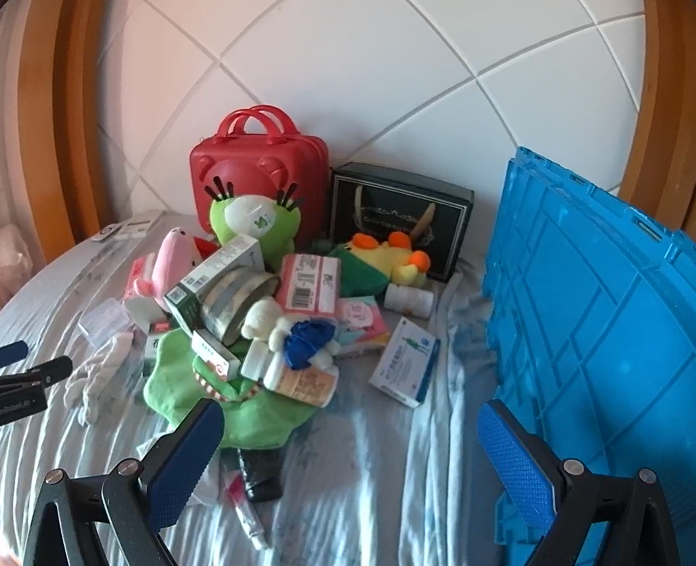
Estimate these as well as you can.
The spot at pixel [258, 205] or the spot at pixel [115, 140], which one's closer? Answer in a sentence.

It's the spot at pixel [258, 205].

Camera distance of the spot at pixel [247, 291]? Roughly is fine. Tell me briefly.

Roughly 34 cm.

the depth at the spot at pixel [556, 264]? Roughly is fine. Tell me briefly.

Around 23 cm.

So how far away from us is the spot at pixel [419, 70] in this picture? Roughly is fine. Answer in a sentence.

It's about 53 cm away.

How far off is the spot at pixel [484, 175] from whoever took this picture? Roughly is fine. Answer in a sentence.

It's 62 cm away.

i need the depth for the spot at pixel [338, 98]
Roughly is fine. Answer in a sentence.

Its depth is about 60 cm.

